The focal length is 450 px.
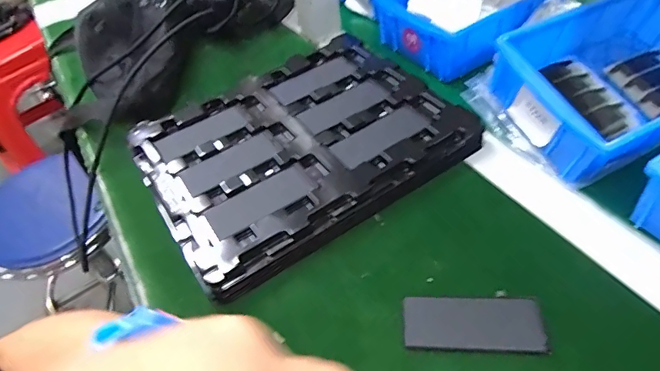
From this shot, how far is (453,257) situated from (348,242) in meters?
0.084

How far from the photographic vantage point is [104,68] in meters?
0.501

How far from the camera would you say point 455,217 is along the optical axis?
0.377 metres

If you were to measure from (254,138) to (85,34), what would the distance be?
0.275m

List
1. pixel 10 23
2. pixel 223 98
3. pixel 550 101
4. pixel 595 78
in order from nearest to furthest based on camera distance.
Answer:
1. pixel 550 101
2. pixel 595 78
3. pixel 223 98
4. pixel 10 23

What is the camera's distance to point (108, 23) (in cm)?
51.8

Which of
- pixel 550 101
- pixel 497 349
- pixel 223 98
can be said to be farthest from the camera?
pixel 223 98

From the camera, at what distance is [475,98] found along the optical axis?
0.454 metres

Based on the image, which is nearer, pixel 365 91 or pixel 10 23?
pixel 365 91

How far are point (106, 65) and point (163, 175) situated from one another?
18.9cm

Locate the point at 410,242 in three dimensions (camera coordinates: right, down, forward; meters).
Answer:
(0.066, 0.046, 0.365)

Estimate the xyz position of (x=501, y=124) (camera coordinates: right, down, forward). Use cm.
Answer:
(16.5, -5.9, 43.0)

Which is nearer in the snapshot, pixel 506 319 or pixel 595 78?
pixel 506 319

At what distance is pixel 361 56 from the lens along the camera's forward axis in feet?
1.658

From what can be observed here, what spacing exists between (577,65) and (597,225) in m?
0.152

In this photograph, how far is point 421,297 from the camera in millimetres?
326

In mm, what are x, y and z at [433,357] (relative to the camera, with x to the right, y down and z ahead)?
(69, 115, 299)

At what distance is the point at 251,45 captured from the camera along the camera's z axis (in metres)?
0.578

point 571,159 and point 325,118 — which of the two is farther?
point 325,118

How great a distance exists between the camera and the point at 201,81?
1.731 feet

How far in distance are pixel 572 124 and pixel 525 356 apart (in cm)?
18.8

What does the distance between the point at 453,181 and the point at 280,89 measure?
20.6 centimetres

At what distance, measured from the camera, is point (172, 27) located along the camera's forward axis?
50.5 centimetres
